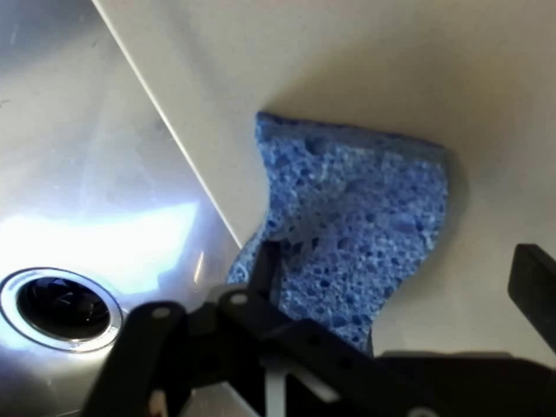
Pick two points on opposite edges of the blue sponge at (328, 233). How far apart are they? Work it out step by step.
True size ≈ 6.4 cm
Edges: (262, 222), (430, 252)
Size in pixels = √((430 − 262)² + (252 − 222)²) = 171 px
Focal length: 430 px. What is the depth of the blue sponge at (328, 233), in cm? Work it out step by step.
Distance from the camera = focal length × true size ÷ size in pixels = 430 × 6.4 ÷ 171 = 16.1 cm
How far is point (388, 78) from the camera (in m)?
0.14
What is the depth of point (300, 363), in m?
0.09
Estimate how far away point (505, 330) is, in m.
0.21
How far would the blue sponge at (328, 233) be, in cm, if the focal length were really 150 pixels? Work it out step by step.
Distance from the camera = focal length × true size ÷ size in pixels = 150 × 6.4 ÷ 171 = 5.6 cm
